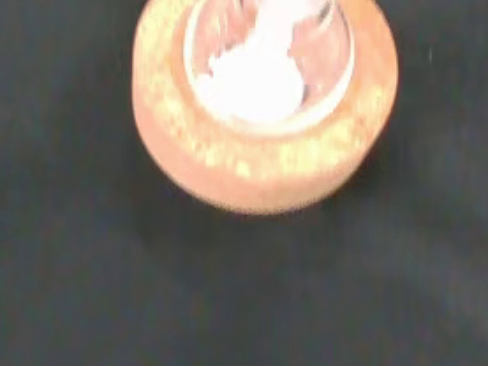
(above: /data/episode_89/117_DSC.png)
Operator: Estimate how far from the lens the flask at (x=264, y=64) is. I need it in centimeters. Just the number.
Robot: 30.5
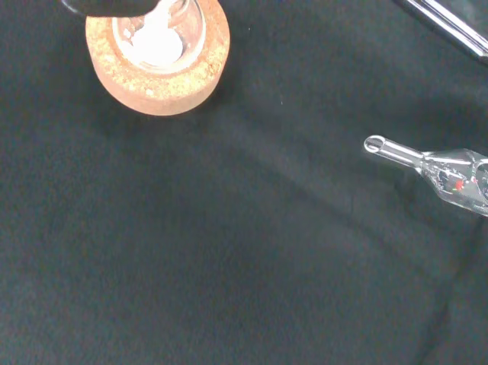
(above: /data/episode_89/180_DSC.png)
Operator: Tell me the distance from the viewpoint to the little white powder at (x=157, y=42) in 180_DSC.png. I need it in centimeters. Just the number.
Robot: 25.4
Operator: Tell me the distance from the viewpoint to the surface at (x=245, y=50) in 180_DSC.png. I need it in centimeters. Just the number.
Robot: 30.0
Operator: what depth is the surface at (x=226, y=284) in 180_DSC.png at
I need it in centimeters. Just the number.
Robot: 27.1
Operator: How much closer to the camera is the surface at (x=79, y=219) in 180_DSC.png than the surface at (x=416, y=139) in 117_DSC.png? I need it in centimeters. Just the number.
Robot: 8.5
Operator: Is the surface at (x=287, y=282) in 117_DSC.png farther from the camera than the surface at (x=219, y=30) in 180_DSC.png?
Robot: Yes
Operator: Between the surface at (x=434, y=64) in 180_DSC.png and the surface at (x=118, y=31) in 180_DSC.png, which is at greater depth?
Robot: surface at (x=434, y=64) in 180_DSC.png
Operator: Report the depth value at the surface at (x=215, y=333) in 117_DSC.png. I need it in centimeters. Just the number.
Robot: 31.5
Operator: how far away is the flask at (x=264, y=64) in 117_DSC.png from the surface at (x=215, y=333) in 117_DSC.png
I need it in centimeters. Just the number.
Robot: 8.0
